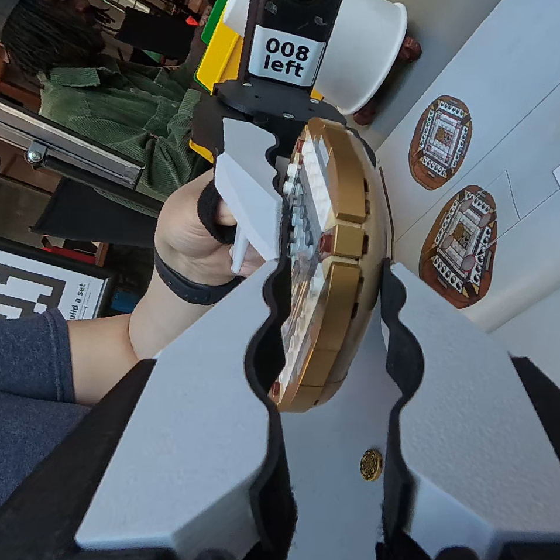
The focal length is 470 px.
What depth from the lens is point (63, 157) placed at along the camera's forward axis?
871 millimetres

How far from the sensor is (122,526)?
0.066 m

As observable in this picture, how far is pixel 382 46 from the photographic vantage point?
334 millimetres

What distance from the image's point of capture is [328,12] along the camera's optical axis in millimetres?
254

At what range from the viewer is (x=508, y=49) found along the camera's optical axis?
0.816 ft

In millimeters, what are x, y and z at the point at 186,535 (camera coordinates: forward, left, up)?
(64, 12, -35)

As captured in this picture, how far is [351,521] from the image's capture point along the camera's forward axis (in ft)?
0.794

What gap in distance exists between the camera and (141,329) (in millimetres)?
463

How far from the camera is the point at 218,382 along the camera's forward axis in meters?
0.090

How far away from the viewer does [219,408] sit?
3.31 inches
